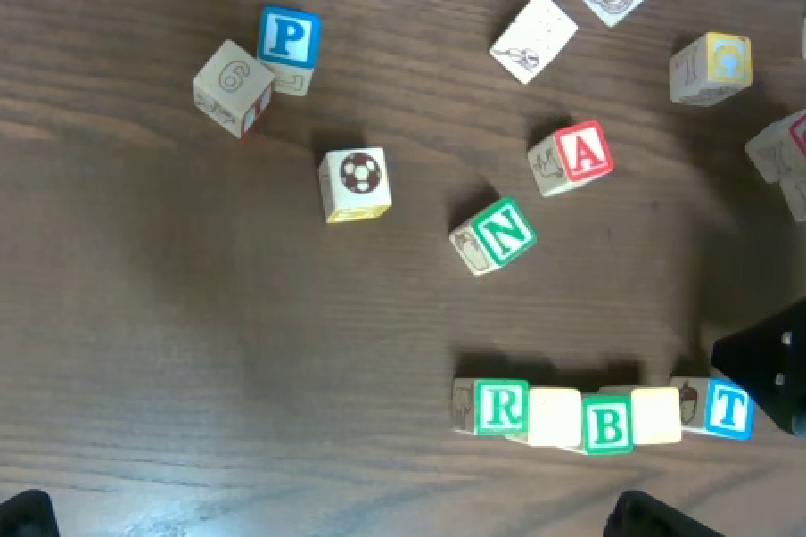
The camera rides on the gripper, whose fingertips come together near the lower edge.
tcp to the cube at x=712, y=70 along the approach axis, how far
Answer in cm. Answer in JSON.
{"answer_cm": 29.6}
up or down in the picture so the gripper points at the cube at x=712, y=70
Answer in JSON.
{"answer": "up"}
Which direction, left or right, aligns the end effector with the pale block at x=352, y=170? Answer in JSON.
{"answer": "right"}
